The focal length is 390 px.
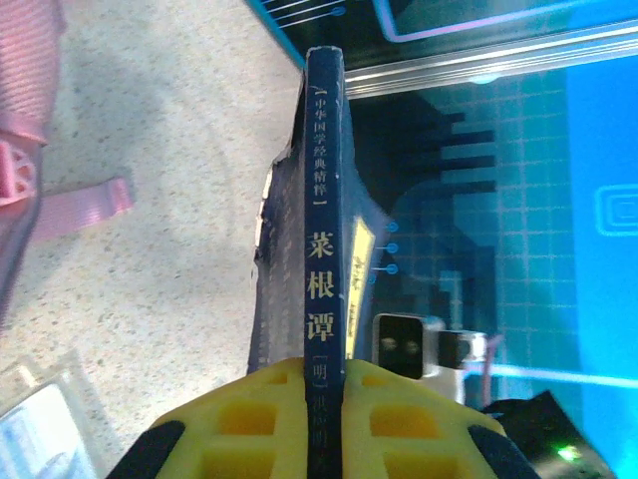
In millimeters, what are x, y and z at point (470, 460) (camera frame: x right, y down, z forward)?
(21, 31, 53)

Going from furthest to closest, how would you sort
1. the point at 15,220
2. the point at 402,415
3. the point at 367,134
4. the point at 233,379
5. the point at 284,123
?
the point at 367,134 > the point at 284,123 > the point at 233,379 > the point at 15,220 > the point at 402,415

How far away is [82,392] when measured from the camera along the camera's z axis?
272mm

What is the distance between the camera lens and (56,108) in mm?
259

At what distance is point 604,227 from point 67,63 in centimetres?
67.4

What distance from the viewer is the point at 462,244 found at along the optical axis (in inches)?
25.21

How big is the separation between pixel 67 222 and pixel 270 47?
40.1cm

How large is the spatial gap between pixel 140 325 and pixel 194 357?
82 millimetres

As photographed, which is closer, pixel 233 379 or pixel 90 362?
pixel 90 362

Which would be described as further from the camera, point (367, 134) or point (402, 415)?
point (367, 134)

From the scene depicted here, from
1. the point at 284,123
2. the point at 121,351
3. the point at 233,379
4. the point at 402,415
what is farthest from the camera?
the point at 284,123

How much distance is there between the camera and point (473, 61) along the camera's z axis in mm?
643

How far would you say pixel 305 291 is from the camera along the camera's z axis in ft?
0.249

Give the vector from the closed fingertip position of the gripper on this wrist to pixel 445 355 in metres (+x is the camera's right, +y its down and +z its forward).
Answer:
(0.081, 0.042, 0.160)

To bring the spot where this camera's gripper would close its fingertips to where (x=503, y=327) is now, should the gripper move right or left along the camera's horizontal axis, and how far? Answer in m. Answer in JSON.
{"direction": "right", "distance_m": 0.288}

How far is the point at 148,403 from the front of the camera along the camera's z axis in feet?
1.074

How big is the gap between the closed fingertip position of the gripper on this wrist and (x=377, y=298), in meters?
0.601

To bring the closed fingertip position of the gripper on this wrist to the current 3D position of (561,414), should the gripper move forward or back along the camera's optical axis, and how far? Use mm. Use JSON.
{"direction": "forward", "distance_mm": 163}

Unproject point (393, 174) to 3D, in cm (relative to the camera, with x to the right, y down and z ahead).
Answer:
(13.3, -11.6, 69.6)

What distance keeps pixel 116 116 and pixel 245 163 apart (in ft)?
0.624

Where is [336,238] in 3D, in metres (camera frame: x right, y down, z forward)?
(0.003, 0.000, 0.078)

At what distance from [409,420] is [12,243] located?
19.1 cm

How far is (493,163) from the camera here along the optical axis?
2.086 ft

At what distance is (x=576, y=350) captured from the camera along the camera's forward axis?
1.840 feet

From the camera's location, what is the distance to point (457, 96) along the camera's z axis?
0.668 m

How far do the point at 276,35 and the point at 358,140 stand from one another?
0.764ft
